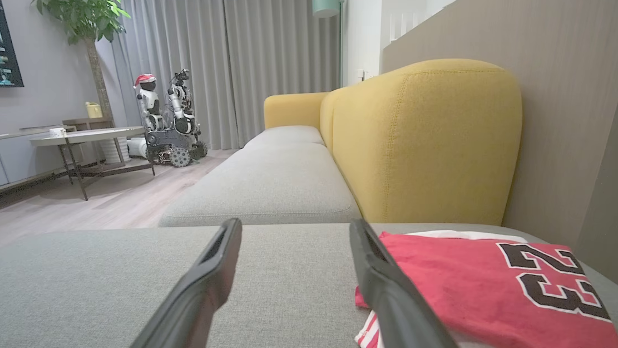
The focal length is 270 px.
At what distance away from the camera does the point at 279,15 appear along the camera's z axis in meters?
3.531

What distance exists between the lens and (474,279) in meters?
0.260

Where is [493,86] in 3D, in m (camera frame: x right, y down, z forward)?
(0.372, -0.175, 0.589)

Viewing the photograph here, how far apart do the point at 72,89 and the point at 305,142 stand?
2.682 m

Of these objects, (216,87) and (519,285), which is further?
(216,87)

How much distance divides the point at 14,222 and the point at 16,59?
1582 mm

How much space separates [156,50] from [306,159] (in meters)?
3.439

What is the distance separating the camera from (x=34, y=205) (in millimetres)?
1773

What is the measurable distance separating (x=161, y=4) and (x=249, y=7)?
1100 mm

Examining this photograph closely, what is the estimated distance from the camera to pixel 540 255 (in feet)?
0.943

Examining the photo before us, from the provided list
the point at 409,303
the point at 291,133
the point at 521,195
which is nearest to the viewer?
the point at 409,303

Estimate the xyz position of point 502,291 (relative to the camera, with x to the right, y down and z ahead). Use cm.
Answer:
(17.7, 10.7, 24.6)

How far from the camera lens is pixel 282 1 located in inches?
137.85

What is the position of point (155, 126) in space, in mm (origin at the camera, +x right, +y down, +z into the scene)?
(-1935, -605, 3415)

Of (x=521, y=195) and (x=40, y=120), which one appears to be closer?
(x=521, y=195)

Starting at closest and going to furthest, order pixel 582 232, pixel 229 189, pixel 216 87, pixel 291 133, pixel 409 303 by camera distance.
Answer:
pixel 409 303, pixel 582 232, pixel 229 189, pixel 291 133, pixel 216 87

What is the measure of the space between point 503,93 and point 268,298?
1.994 ft

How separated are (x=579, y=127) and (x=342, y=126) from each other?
2.681 ft

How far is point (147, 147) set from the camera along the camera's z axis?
2936 millimetres

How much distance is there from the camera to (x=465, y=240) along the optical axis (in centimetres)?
32.7

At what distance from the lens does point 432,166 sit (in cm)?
61.6

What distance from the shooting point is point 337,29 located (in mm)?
3575
